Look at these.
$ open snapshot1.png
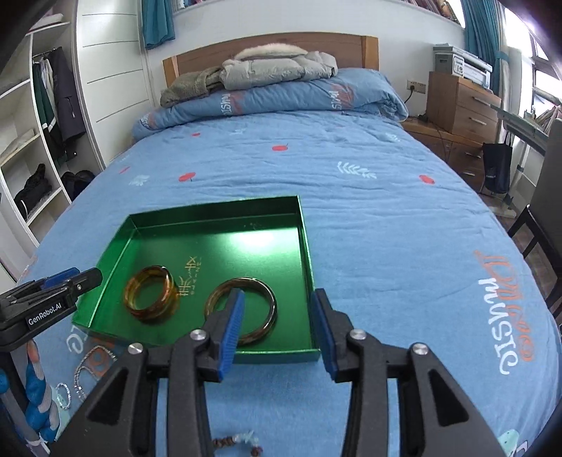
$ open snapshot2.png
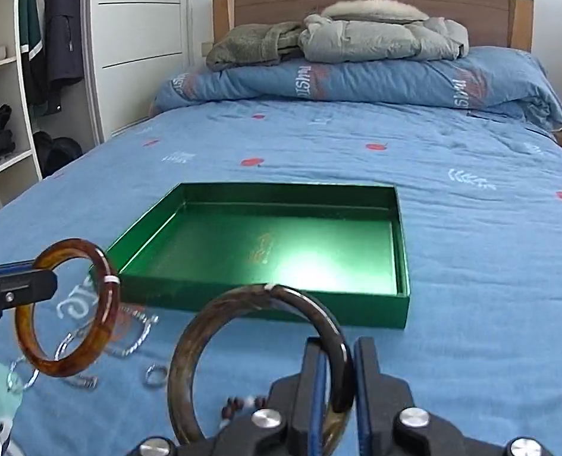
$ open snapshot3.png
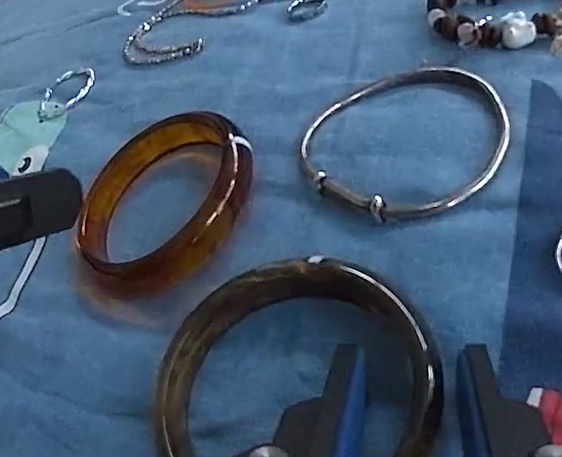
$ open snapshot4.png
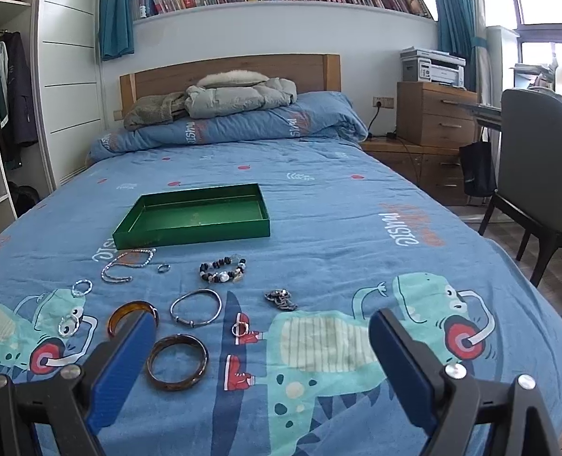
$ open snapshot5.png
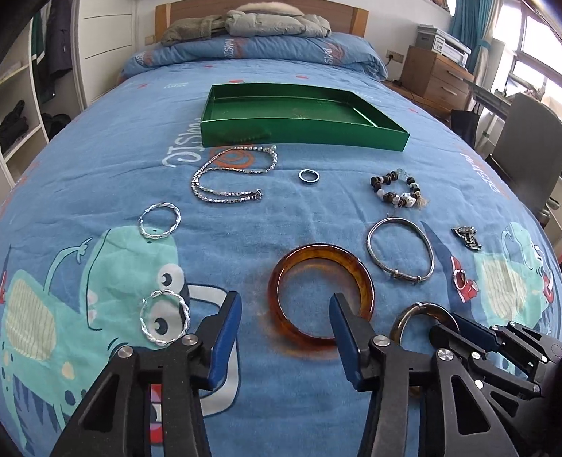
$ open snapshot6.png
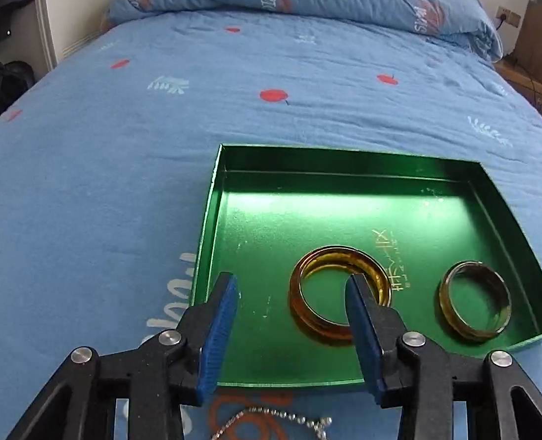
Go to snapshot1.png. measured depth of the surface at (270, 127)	72.8 centimetres
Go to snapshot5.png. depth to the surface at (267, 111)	35.0 centimetres
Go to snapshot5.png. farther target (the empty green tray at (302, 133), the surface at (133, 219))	the empty green tray at (302, 133)
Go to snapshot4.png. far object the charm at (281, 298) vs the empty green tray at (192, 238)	the empty green tray
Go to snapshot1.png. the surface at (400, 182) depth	39.9 centimetres
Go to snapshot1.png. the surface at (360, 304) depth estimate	21.4 centimetres
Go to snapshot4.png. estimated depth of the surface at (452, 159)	168.5 centimetres
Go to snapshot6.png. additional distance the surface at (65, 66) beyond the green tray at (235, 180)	30.0 centimetres
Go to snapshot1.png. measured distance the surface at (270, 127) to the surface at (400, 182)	52.6 centimetres
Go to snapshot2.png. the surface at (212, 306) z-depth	14.9 centimetres
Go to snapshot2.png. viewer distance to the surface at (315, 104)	119.4 centimetres
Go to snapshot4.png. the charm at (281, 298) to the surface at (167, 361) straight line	16.5 centimetres
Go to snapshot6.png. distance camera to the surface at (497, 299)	21.4 centimetres
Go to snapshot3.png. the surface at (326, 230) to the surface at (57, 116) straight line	20.0 centimetres
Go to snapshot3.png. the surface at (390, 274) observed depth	13.8 centimetres
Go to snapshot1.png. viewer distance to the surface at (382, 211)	33.0 centimetres
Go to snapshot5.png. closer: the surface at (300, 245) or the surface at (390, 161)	the surface at (300, 245)
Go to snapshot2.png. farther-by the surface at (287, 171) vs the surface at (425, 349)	35.8 centimetres
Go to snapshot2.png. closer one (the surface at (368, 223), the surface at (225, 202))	the surface at (368, 223)
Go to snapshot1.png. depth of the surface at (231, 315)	9.4 centimetres
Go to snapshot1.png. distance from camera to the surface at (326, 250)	27.7 centimetres
